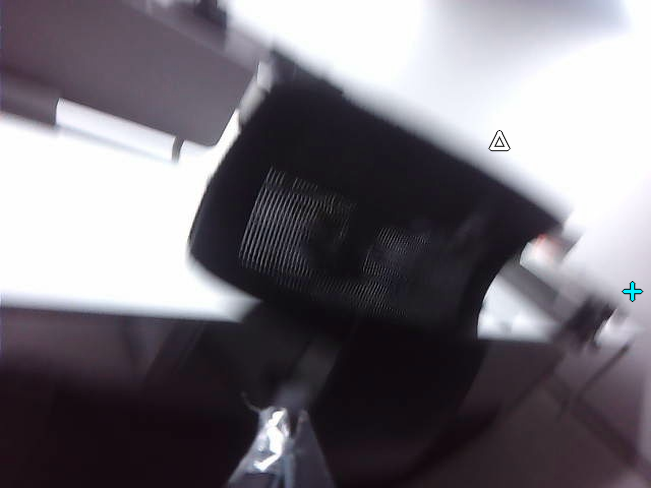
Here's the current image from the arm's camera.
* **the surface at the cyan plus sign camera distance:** 236.3 cm
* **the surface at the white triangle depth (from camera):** 241.7 cm
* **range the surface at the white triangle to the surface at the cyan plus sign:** 102.6 cm
